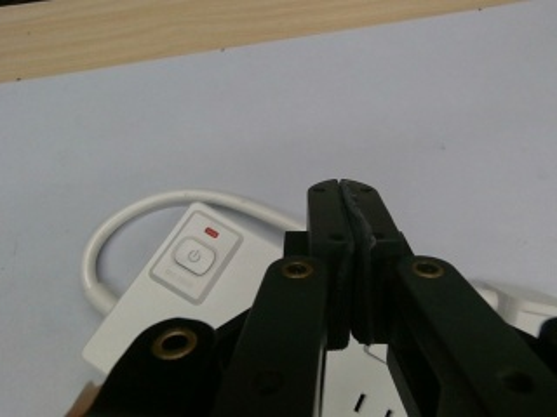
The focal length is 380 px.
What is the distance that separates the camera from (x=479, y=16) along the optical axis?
272 mm

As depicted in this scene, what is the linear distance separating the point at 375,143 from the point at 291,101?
0.198 ft

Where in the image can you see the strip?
[143, 320]

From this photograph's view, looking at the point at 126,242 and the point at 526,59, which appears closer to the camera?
the point at 126,242

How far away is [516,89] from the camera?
0.24 metres

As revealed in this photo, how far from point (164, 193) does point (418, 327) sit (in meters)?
0.18

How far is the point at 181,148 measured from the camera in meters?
0.23

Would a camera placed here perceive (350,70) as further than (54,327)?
Yes

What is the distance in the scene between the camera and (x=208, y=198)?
0.697 feet

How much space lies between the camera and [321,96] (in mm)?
246

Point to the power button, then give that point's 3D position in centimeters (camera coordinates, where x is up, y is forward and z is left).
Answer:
[192,259], at (-2.4, 17.9, 3.9)

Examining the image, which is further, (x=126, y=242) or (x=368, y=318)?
(x=126, y=242)

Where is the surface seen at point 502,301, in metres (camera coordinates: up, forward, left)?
(-0.043, 0.166, -0.104)

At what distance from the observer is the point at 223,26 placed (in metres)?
0.29

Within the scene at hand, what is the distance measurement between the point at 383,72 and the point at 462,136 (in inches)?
2.70

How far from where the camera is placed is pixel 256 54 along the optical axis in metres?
0.26

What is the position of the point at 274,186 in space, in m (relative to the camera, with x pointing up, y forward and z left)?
(0.013, 0.221, 0.002)

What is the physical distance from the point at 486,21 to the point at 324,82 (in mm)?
139

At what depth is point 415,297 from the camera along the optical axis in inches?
2.56
